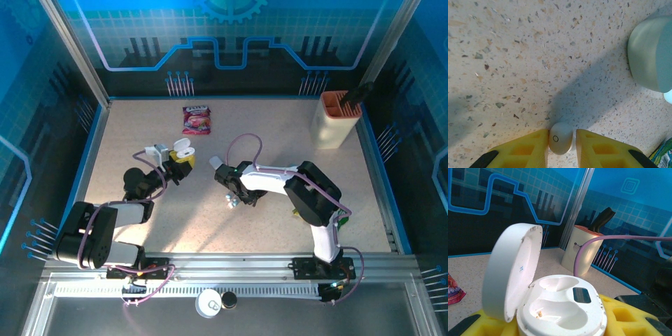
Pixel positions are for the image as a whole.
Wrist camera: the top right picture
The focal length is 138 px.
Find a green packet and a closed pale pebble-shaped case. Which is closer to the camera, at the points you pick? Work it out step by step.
Green packet: at (663, 157), depth: about 19.0 cm
Closed pale pebble-shaped case: at (560, 138), depth: about 8.4 cm
Compare the depths: 8.4 < 19.0
Closer to the camera: closed pale pebble-shaped case
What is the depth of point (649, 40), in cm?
8.7
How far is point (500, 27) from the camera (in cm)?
6.2
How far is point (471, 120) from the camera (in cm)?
6.8
